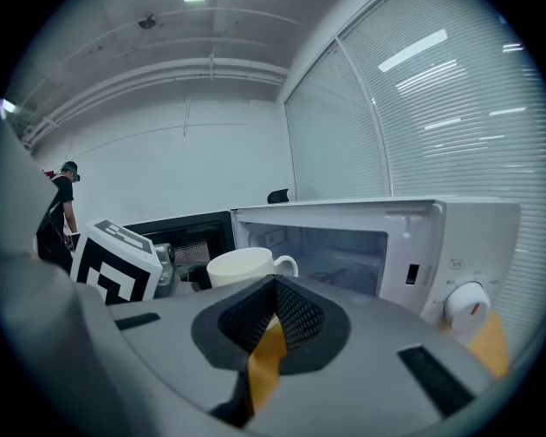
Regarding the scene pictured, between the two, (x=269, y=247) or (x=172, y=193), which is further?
(x=172, y=193)

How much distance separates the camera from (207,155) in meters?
1.553

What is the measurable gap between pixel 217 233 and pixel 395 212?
0.314 m

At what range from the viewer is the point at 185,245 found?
9.79 inches

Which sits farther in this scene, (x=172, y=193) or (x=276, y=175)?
(x=276, y=175)

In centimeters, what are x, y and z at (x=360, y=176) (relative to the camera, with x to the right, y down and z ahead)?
(63.5, -30.4, 82.3)

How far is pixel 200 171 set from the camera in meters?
1.538

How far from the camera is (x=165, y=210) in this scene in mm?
1404

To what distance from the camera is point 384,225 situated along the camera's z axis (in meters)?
0.109

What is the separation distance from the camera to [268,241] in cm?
42.1

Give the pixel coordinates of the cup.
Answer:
(242, 266)

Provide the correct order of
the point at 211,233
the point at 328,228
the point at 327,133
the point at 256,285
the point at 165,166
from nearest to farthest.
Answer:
the point at 256,285
the point at 328,228
the point at 211,233
the point at 327,133
the point at 165,166

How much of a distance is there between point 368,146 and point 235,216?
3.147ft

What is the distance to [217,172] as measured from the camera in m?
1.611

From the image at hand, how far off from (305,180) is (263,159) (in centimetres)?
72.7

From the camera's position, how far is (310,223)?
0.170 meters

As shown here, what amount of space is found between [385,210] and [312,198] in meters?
1.373

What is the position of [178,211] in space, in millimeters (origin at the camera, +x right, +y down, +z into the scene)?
(-1214, -77, 1467)

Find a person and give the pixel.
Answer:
[57, 222]
